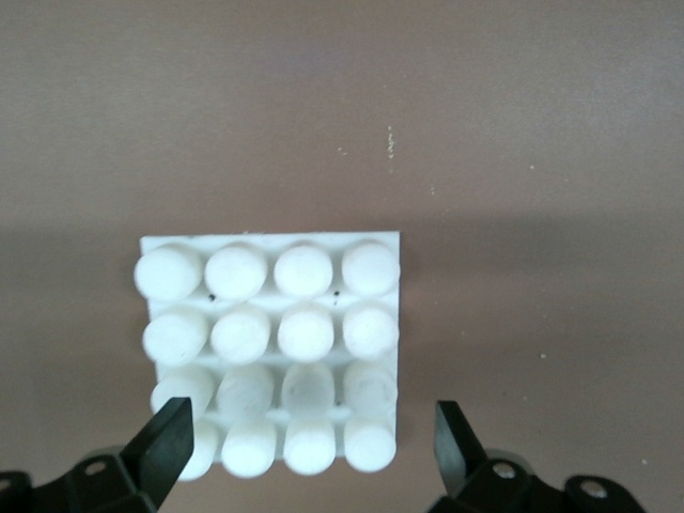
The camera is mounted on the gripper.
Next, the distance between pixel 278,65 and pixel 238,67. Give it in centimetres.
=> Around 1.8 centimetres.
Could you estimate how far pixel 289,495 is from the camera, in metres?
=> Around 0.242 metres.
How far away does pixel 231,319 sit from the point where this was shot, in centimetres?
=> Around 19.8 centimetres.
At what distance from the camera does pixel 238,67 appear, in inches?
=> Around 7.5 inches.
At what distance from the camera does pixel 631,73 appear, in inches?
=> Around 7.9 inches.
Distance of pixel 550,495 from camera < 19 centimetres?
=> Yes.
